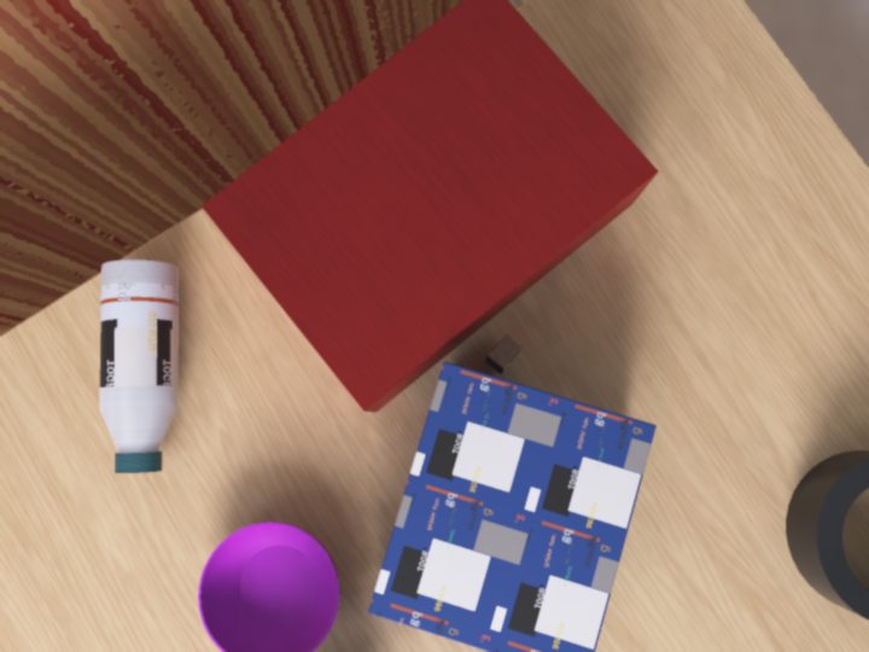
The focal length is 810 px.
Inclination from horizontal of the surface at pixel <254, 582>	0 degrees
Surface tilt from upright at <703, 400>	90 degrees
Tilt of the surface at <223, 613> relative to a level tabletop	54 degrees
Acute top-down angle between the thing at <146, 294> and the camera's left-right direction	88 degrees
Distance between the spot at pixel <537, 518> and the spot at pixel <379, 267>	17.7 cm
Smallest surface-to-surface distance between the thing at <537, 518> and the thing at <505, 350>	0.8 cm
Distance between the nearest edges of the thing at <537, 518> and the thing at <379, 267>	0.8 cm
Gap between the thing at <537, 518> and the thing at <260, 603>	2.4 cm
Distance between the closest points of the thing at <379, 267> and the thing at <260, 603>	8.8 cm
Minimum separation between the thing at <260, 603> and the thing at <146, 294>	6.3 cm
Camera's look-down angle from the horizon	83 degrees
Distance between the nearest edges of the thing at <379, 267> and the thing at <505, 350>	1.7 cm
